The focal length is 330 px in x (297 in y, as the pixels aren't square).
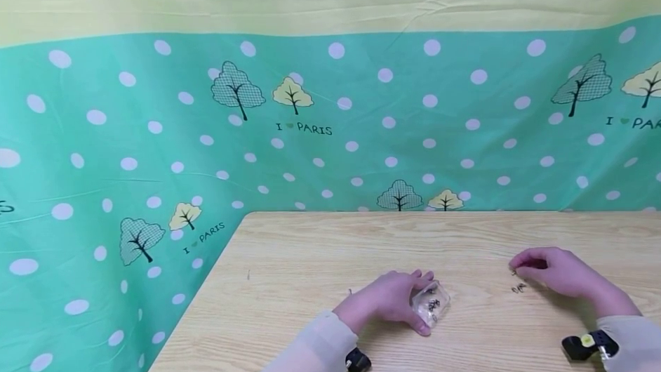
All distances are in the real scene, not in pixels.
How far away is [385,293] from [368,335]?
0.10 meters

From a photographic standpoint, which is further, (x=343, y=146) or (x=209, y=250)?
(x=209, y=250)

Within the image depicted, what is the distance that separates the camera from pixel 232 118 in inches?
26.43

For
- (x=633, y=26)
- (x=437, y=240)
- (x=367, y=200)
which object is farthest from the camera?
(x=367, y=200)

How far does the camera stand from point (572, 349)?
0.43 m

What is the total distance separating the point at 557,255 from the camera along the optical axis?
1.656 ft

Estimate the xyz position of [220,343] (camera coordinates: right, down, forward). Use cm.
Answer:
(-18.1, 28.9, 57.6)

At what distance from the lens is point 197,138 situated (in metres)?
0.71

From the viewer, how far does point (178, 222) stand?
747 mm

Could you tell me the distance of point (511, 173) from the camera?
25.80 inches

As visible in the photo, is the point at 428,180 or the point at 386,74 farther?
the point at 428,180

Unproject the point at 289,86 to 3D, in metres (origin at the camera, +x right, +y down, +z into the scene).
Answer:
(-0.072, -0.196, 0.585)

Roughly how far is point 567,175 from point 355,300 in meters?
0.52

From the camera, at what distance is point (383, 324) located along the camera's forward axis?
1.773 feet

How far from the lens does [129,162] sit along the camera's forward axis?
0.64 meters

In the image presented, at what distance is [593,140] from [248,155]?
0.70 m

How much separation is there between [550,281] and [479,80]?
0.39 metres

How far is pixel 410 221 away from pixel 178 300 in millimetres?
556

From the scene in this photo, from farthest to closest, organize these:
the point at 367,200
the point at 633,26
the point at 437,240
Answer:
the point at 367,200
the point at 437,240
the point at 633,26

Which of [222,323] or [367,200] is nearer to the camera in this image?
[222,323]

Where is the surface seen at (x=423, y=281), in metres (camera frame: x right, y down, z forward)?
(0.160, 0.182, 0.557)

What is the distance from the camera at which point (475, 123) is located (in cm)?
58.4

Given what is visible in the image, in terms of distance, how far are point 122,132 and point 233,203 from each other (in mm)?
296
